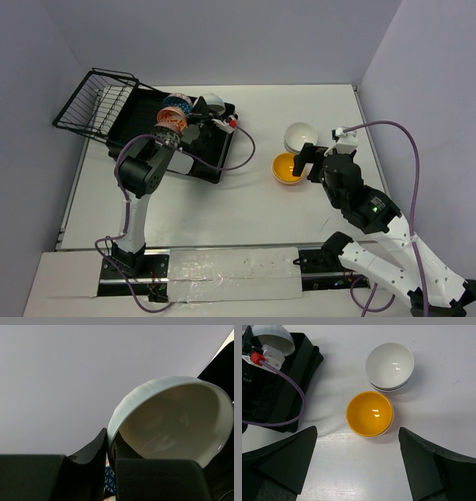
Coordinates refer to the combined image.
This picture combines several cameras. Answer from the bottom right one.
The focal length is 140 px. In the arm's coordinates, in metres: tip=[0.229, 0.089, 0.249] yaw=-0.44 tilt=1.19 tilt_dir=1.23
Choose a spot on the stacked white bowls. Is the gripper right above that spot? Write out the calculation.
Stacked white bowls: pixel (390, 363)
Spot straight below the gripper: (382, 446)
Offset right in the picture: about 0.034 m
Offset up in the picture: about 0.198 m
Picture right, in the arm's axes = (cos(yaw), sin(yaw)) = (cos(-0.44), sin(-0.44)) = (0.905, -0.426)
Picture up, in the arm's axes = (-sin(yaw), cos(yaw)) = (0.426, 0.905)
Move = offset right * picture right + offset up * picture up = 0.034 * (0.905, -0.426) + 0.198 * (0.426, 0.905) = (0.115, 0.165) m
Goal = tip + move = (0.229, 0.089) + (0.115, 0.165) = (0.344, 0.254) m
Distance to move = sqrt(0.115^2 + 0.165^2) = 0.201 m
Lined up (within 0.02 m)? 0.201 >= 0.02, so no
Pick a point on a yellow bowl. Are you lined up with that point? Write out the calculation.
Yellow bowl: pixel (369, 413)
Spot straight below the gripper: (382, 446)
Offset right in the picture: about -0.028 m
Offset up in the picture: about 0.084 m
Picture right, in the arm's axes = (cos(yaw), sin(yaw)) = (cos(-0.44), sin(-0.44)) = (0.905, -0.426)
Picture up, in the arm's axes = (-sin(yaw), cos(yaw)) = (0.426, 0.905)
Move = offset right * picture right + offset up * picture up = -0.028 * (0.905, -0.426) + 0.084 * (0.426, 0.905) = (0.010, 0.088) m
Goal = tip + move = (0.229, 0.089) + (0.010, 0.088) = (0.239, 0.177) m
Distance to move = sqrt(0.010^2 + 0.088^2) = 0.089 m
Lined up (within 0.02 m)? 0.089 >= 0.02, so no
